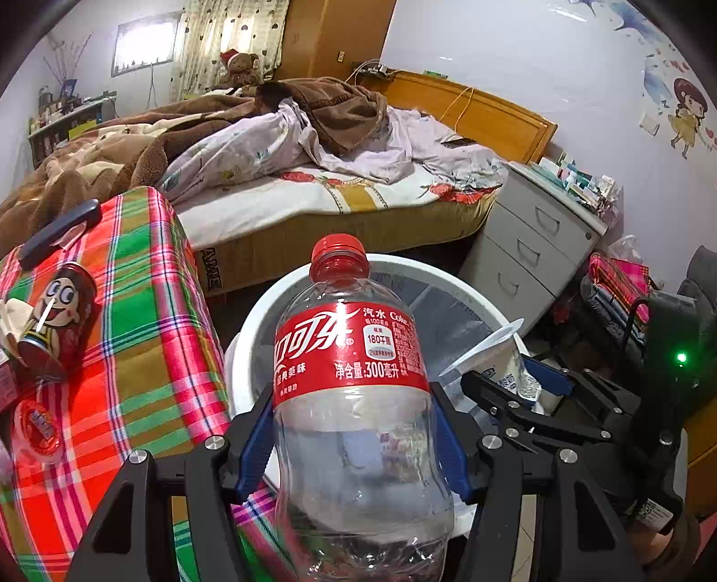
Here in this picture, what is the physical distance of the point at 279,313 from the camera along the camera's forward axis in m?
0.21

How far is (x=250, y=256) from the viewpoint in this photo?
0.54 meters

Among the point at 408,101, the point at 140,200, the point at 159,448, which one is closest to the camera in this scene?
the point at 159,448

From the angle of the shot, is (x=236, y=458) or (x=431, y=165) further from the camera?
(x=431, y=165)

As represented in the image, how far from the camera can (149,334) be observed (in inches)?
6.29

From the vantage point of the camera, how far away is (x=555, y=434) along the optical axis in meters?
0.10

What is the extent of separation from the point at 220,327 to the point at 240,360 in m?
0.47

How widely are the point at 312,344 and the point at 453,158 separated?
3.516 feet

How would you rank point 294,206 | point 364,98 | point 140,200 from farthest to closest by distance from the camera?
1. point 364,98
2. point 294,206
3. point 140,200

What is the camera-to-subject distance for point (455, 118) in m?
1.21

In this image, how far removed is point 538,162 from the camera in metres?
0.94

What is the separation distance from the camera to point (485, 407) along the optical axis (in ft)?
0.47

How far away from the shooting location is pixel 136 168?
0.38 metres

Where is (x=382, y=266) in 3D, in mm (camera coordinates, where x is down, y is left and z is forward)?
(-24, -23, 267)

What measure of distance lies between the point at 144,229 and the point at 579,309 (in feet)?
2.96

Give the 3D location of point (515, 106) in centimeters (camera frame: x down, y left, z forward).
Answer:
(-89.5, -73.8, 95.1)

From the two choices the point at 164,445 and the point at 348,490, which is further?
the point at 164,445

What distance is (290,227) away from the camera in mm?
553

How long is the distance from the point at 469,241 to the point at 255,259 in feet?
2.65

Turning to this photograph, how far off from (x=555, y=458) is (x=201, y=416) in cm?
17.3

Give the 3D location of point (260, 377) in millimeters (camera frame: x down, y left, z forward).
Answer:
(56, 65, 169)

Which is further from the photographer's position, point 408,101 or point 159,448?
point 408,101

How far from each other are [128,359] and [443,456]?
20.0 centimetres
